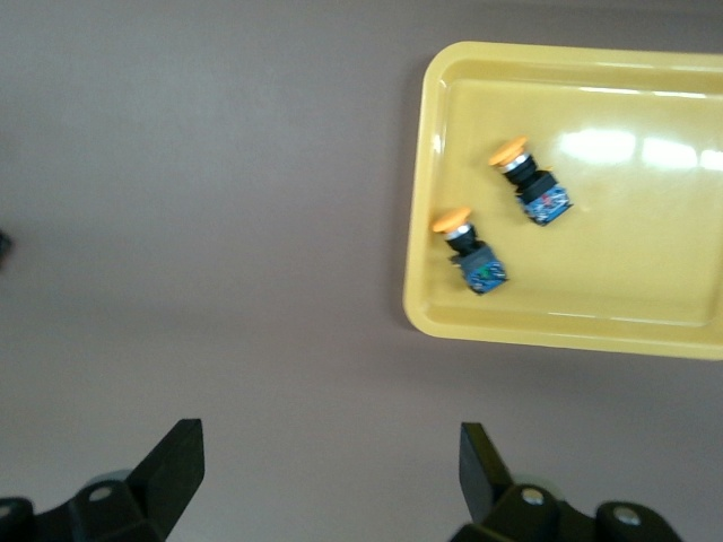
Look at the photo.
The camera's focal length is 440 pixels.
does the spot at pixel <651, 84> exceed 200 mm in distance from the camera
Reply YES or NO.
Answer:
YES
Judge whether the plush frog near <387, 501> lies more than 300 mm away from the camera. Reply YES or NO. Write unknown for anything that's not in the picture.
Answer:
unknown
